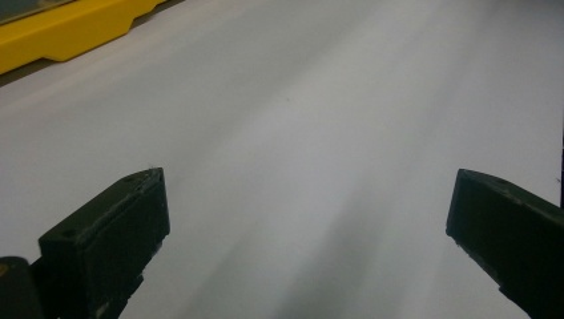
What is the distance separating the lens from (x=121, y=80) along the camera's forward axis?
0.613ft

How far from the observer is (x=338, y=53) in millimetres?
232

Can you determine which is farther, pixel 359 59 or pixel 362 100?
pixel 359 59

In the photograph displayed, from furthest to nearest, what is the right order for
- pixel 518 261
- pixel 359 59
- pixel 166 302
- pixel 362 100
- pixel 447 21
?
pixel 447 21 > pixel 359 59 > pixel 362 100 > pixel 166 302 > pixel 518 261

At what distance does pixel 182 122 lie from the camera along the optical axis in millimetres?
173

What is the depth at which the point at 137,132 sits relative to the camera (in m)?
0.17

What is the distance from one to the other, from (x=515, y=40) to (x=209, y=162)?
1.041 ft

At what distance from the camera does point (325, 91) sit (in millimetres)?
204

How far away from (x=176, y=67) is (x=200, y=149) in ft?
0.24

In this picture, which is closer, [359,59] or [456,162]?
[456,162]

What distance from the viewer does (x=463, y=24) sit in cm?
28.6

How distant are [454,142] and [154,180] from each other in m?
0.19

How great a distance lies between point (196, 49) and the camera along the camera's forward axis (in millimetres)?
213

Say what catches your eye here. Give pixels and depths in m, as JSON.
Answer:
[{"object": "case", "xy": [65, 33], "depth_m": 0.179}]

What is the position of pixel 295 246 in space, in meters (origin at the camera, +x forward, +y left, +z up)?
(0.139, -0.007, -0.042)

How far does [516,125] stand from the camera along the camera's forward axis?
0.688ft

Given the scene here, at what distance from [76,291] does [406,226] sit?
14.4cm

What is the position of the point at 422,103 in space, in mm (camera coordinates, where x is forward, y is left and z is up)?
(211, -103, 42)
